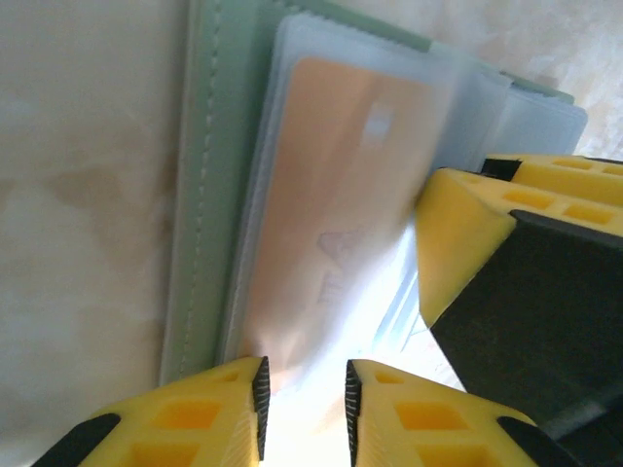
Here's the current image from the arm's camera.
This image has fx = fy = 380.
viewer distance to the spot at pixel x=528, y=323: 7.5 cm.
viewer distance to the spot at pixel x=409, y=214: 11.1 cm.
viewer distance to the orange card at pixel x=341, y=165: 8.3 cm.
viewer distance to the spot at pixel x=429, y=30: 9.3 cm.
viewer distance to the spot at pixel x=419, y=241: 10.9 cm.
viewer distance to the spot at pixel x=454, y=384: 26.0 cm.
